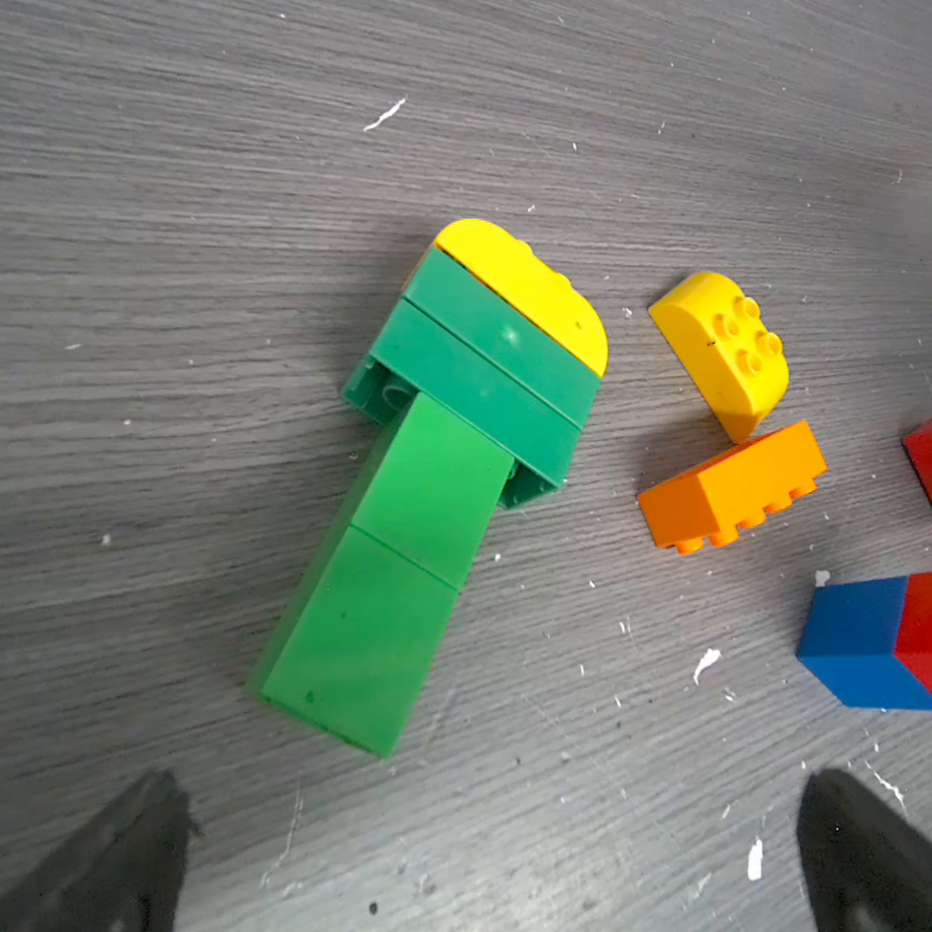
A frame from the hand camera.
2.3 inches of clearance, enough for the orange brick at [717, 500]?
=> yes
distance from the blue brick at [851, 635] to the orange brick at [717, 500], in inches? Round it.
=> About 3 inches.
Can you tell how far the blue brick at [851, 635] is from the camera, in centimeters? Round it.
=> The camera is 23 centimeters from the blue brick at [851, 635].
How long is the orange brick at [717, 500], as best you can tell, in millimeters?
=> 68 millimeters end to end.
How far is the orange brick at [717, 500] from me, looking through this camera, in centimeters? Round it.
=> 20 centimeters.
